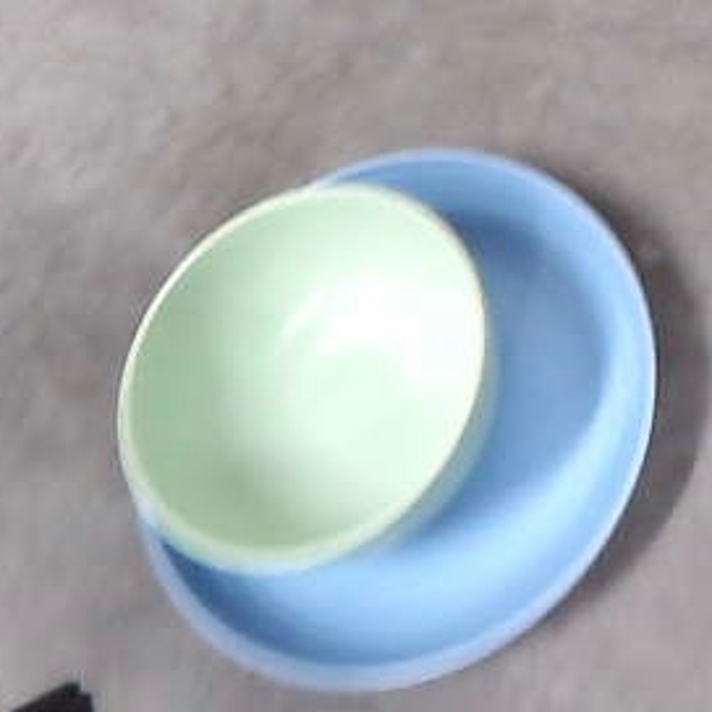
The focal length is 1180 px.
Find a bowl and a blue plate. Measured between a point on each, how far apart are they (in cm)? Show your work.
Bowl: at (304, 380), depth ≈ 43.6 cm
Blue plate: at (409, 611), depth ≈ 40.0 cm
Difference across the image ≈ 9.1 cm
Depth difference = 43.6 - 40.0 = 3.6 cm
Distance = √(difference across the image² + depth difference²) = √(9.1² + 3.6²) = 9.8 cm
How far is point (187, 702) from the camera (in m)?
0.430
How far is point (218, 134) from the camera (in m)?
0.509
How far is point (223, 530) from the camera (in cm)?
39.7
